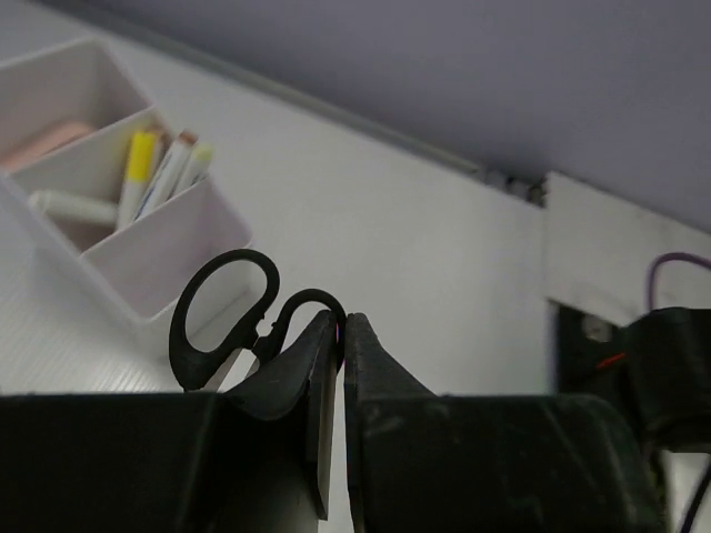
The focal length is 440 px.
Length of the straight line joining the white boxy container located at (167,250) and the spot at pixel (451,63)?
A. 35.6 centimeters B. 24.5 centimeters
A.

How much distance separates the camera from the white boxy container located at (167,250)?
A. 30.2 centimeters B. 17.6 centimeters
A.

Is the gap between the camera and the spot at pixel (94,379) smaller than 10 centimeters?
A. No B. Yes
A.

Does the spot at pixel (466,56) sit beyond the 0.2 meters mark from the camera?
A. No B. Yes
B.

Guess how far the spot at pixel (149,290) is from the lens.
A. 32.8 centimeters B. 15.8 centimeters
A.

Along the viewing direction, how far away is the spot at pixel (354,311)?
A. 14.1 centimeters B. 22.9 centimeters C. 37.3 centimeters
C.

